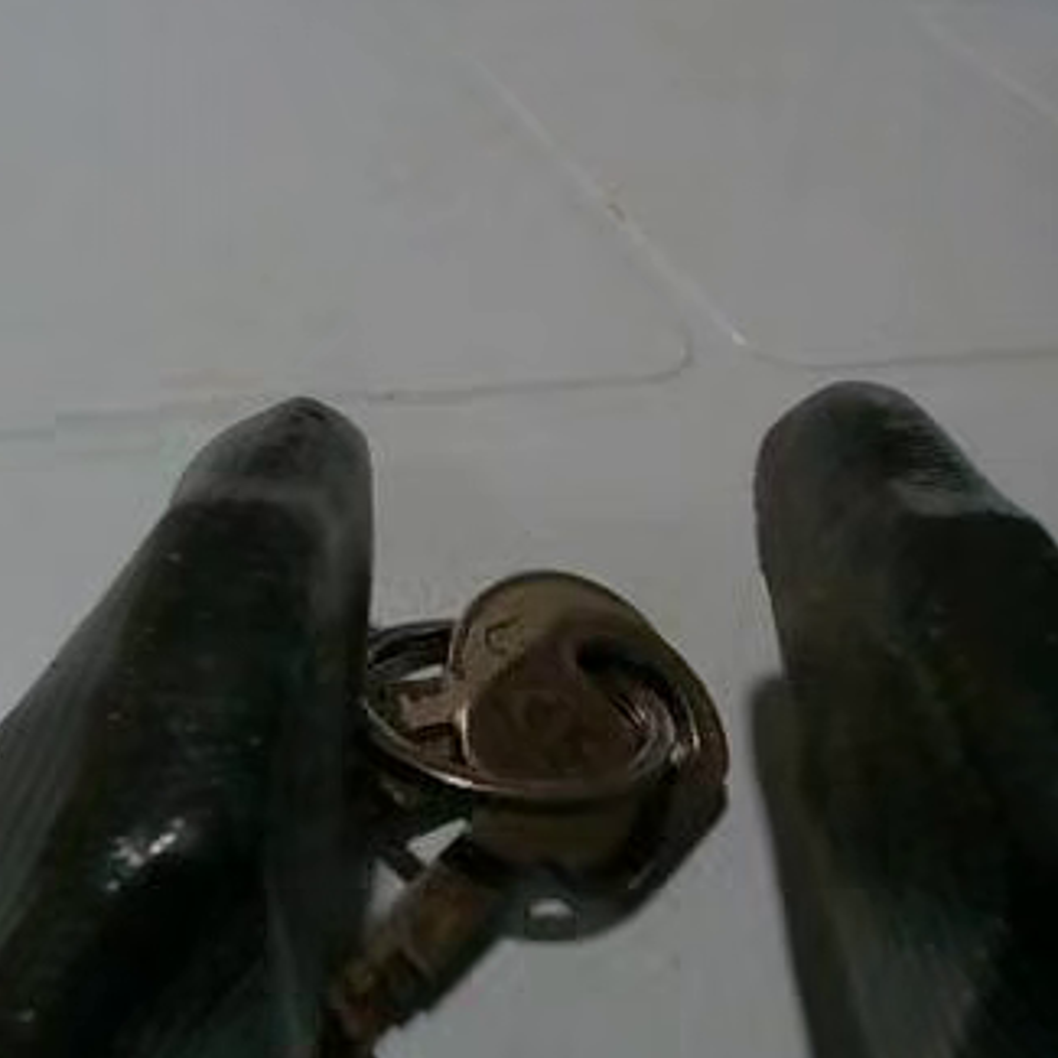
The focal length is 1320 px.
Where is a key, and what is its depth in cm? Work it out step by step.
Pixel: (542, 721)
Edges: (385, 632), (561, 937)
Size in pixels = sqrt((561 - 385)**2 + (937 - 632)**2) = 352 px
Real size ~ 2.7 cm
Distance from the camera = focal length * real size / size in pixels = 1320 * 2.7 / 352 = 10.1 cm
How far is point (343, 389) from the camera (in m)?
0.133
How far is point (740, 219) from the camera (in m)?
0.180
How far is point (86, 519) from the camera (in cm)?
11.2
